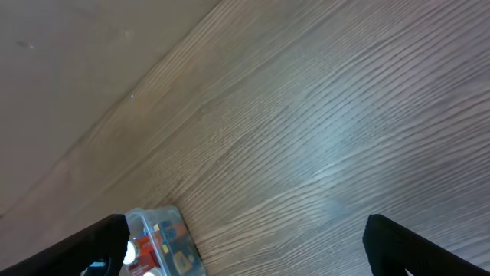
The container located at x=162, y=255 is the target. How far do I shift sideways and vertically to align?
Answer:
0.137 m left, 0.284 m down.
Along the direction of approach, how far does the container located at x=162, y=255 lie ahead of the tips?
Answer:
Approximately 0.224 m.
